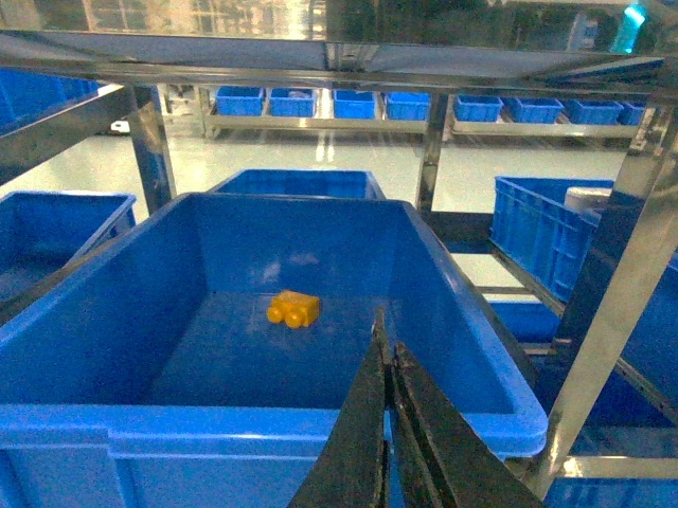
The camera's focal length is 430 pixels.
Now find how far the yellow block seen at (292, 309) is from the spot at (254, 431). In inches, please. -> 16.0 inches
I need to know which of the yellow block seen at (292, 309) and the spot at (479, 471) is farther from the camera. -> The yellow block seen at (292, 309)
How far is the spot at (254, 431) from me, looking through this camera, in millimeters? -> 217 millimeters
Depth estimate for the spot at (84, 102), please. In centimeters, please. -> 76.3 centimeters
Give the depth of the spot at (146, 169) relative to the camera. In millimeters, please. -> 1029 millimeters
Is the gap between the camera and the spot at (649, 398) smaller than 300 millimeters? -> No
